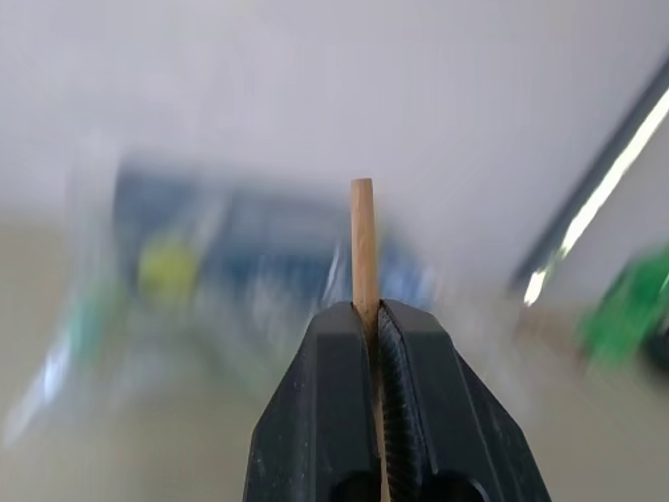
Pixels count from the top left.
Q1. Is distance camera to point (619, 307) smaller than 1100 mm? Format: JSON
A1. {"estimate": true}

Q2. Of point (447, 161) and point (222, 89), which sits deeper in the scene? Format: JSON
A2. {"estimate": "point (447, 161)"}

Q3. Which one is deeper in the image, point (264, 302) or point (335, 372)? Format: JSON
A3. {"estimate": "point (264, 302)"}

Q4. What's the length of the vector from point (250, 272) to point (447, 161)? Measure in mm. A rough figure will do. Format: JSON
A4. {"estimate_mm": 500}

